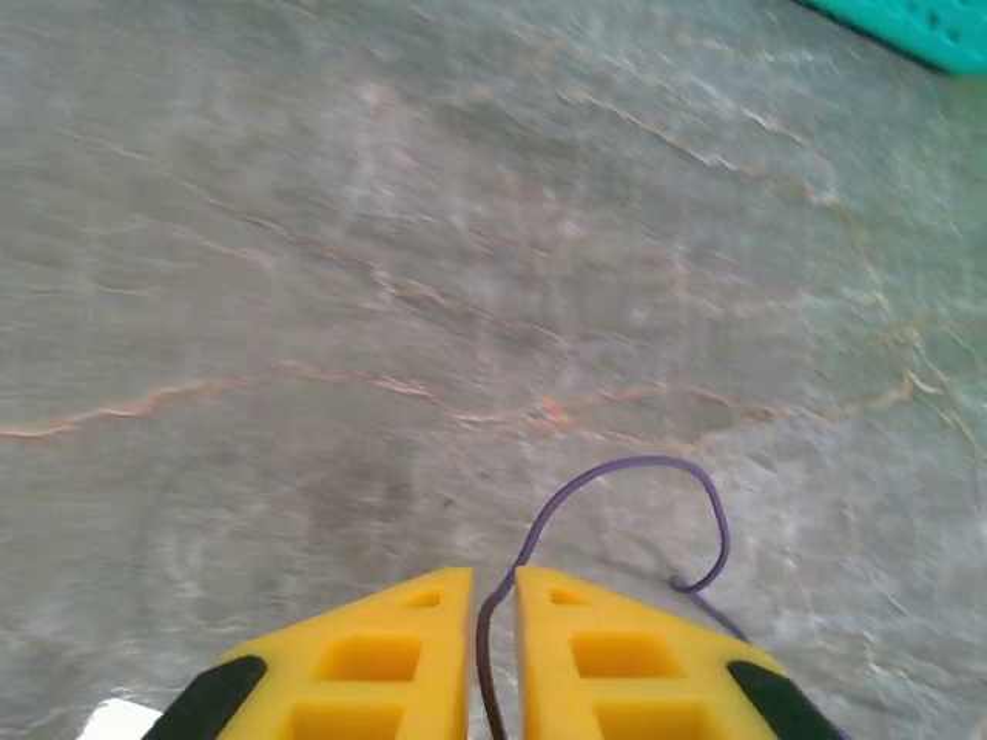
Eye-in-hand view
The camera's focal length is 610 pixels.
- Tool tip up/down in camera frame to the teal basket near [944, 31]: Up.
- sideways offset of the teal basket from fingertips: Right: 14.6 centimetres.
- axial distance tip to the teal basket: 15.9 centimetres.
